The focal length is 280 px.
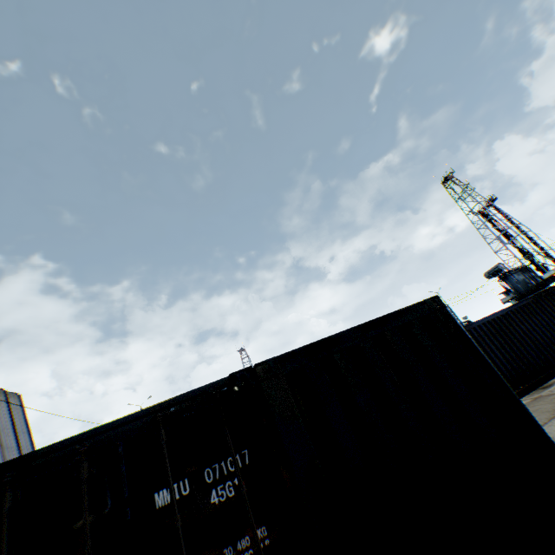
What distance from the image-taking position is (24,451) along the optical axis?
16547mm

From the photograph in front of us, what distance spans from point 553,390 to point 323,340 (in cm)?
1101

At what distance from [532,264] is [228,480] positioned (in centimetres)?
7360

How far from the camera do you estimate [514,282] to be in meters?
25.5

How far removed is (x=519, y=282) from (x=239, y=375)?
32.3 meters

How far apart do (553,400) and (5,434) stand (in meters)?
25.5

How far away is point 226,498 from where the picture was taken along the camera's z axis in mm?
2328

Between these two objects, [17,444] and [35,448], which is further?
[35,448]

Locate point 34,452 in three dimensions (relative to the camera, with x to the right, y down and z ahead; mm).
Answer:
(-2048, 1471, 2336)

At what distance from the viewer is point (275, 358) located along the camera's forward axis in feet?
9.66

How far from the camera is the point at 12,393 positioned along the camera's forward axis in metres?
18.3

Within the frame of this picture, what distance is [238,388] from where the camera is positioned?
274 cm

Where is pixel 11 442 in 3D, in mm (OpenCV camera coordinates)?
(-15243, 9474, 15914)

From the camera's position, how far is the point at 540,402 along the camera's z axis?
864cm

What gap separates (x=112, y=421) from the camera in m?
2.52

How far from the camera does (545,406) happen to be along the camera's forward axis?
8.12m

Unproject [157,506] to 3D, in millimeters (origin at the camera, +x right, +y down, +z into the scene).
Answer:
(-970, 1852, 2240)

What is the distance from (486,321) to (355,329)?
11882 millimetres

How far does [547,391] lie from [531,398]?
21.6 inches
